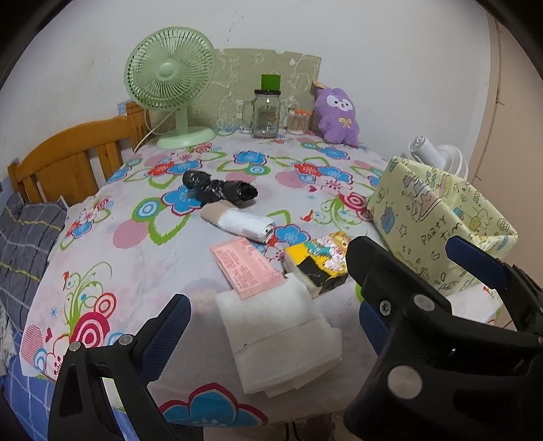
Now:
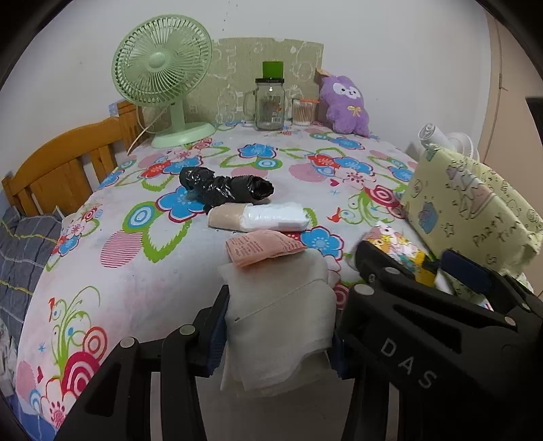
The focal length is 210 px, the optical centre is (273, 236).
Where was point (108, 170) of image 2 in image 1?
[115, 165]
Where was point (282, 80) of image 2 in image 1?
[278, 92]
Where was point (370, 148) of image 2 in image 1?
[355, 158]
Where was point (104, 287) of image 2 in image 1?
[115, 262]
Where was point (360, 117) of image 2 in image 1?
[350, 129]
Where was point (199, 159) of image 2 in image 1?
[198, 163]
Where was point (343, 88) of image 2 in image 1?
[336, 101]
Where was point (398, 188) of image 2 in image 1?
[372, 195]
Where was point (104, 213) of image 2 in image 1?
[114, 204]
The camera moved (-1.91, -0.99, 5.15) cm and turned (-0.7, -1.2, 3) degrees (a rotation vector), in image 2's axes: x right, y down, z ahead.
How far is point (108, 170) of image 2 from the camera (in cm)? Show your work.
In image 1: (115, 165)
Lens distortion: too large to triangulate
Estimated depth ≈ 53.0 cm
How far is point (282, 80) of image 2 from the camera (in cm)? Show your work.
In image 1: (278, 92)
Lens distortion: too large to triangulate
Estimated depth ≈ 40.8 cm
